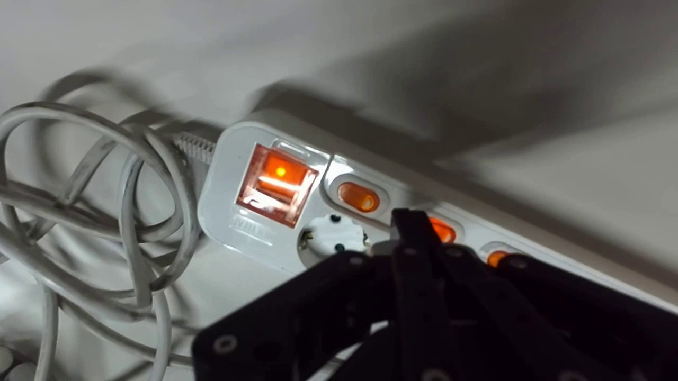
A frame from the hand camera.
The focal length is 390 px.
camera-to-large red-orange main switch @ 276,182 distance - 19.4 cm
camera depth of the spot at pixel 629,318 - 9.7 cm
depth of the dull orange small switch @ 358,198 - 19.2 cm
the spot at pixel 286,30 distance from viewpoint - 20.4 cm
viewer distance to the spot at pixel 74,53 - 22.3 cm
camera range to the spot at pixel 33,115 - 19.6 cm
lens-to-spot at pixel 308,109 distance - 21.7 cm
